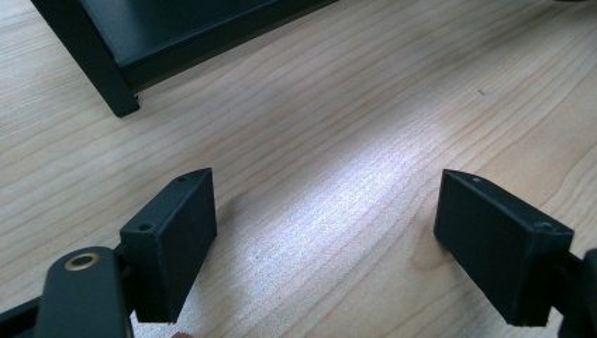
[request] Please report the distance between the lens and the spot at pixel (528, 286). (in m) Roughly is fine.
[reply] Maybe 0.07 metres.
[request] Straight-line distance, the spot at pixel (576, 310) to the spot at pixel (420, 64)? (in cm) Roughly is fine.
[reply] Straight line: 17 centimetres.
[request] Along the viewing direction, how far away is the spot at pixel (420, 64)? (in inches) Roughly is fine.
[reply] The depth is 8 inches.
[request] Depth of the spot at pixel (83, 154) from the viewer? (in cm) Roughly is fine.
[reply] The camera is 17 centimetres from the spot at pixel (83, 154).
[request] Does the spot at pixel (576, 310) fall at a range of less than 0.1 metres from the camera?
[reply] Yes.
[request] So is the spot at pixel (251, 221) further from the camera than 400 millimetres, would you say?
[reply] No.
